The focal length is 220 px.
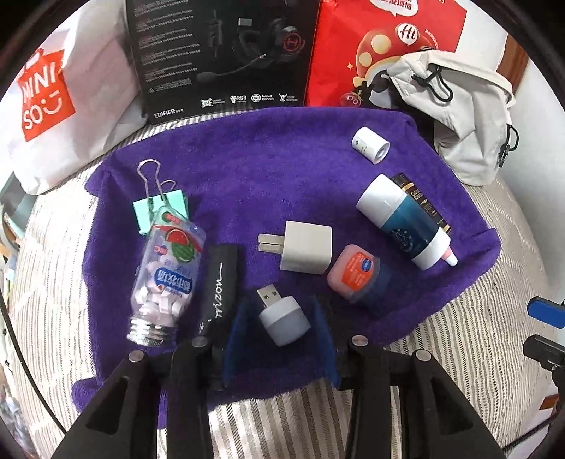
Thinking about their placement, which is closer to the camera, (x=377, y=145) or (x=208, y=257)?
(x=208, y=257)

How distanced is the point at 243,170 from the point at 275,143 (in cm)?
4.6

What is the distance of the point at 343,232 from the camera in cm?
15.9

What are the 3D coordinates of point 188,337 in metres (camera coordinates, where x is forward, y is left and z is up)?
(0.112, 0.054, -0.055)

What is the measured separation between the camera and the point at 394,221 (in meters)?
0.14

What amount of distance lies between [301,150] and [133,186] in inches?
6.34

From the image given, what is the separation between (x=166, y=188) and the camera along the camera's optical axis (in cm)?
16.8

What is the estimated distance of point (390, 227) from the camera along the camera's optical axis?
5.56 inches

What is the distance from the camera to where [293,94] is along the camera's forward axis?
233 millimetres

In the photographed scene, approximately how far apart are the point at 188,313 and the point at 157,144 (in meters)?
0.15

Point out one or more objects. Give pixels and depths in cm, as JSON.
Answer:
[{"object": "small grey USB plug-in light", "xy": [282, 319], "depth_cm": 10.8}]

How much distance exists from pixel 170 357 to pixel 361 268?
4.44 inches

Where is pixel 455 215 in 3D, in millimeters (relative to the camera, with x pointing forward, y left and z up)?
(170, -184, 31)

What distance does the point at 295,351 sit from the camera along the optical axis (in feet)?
0.39

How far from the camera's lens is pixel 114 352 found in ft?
0.28

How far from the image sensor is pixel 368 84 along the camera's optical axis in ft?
0.67

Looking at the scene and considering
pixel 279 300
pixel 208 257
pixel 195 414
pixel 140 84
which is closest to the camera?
pixel 195 414

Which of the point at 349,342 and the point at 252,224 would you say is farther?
the point at 252,224
